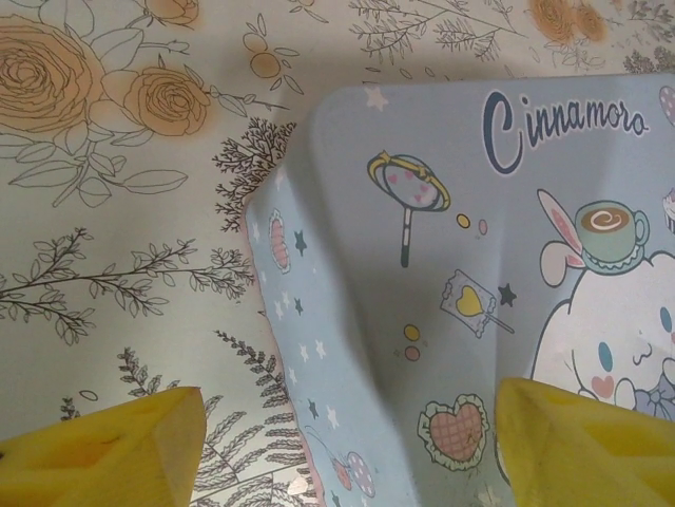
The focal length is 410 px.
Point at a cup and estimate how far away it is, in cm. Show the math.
Position in the image: (610, 229)
Edges: (603, 200), (623, 259)
Size in pixels = √((623 - 603)² + (259 - 200)²) = 62 px
True size ≈ 1.9 cm
Distance = focal length × true size / size in pixels = 410 × 1.9 / 62 = 12.6 cm
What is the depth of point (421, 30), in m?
0.211
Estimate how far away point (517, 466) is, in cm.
8.3
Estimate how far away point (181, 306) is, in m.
0.137
